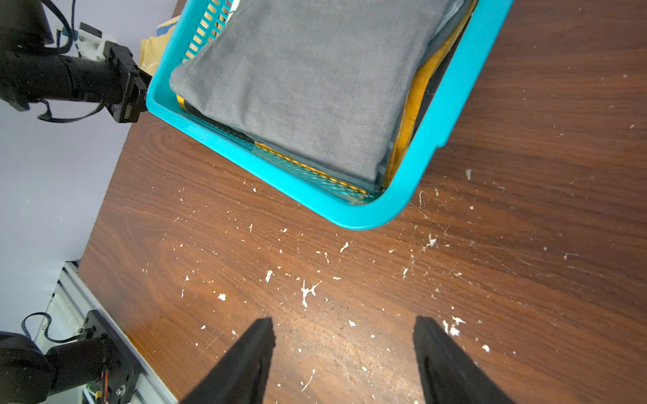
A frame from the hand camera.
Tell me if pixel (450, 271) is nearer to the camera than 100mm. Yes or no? no
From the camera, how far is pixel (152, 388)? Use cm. about 33.0cm
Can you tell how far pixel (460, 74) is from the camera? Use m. about 0.128m
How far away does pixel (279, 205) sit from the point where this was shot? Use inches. about 11.7in
